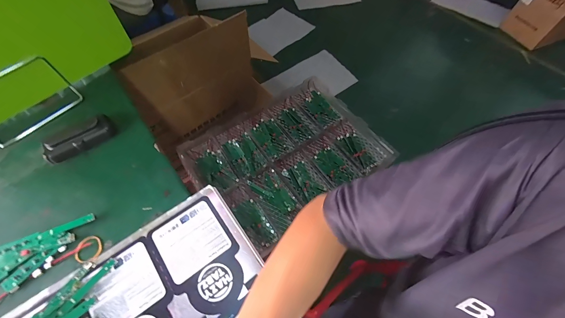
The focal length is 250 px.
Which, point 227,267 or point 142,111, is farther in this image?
point 142,111

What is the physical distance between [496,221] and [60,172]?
555 millimetres

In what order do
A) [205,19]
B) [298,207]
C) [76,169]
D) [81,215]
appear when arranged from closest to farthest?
[81,215] → [76,169] → [298,207] → [205,19]

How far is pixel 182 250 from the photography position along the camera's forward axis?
1.090 feet

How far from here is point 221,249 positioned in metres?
0.33

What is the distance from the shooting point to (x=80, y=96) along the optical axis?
48.5cm

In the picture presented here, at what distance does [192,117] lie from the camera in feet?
2.96

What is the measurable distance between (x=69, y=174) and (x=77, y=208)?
0.222 feet

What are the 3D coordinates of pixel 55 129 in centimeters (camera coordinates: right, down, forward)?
(-39.8, -5.1, 43.6)

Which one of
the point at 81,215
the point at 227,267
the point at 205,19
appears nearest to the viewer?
the point at 227,267

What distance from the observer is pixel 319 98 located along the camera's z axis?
889 mm

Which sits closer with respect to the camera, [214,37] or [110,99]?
[110,99]

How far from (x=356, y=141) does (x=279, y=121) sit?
267 millimetres

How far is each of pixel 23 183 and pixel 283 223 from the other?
1.738ft

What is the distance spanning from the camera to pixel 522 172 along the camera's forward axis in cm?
16.0

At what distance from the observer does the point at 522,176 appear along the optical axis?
6.33 inches

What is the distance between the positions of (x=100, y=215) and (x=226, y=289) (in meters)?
0.22

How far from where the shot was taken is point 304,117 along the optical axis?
86.4cm

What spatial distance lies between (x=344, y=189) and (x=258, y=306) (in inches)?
5.96

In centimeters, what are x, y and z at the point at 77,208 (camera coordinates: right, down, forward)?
(-30.3, 7.4, 36.9)

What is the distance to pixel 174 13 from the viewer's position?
4.113 ft

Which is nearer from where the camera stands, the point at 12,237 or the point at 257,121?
the point at 12,237

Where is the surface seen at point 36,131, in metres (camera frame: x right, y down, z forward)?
(-0.435, -0.048, 0.441)
